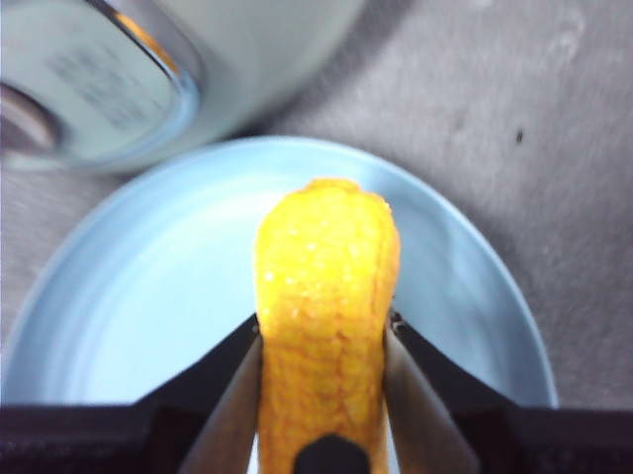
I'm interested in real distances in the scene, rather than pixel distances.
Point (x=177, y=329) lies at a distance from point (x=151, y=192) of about 2 in.
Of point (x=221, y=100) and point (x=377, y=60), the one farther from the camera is point (x=377, y=60).
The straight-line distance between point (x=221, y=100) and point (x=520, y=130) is 5 in.
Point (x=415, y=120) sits 8 in from the camera.
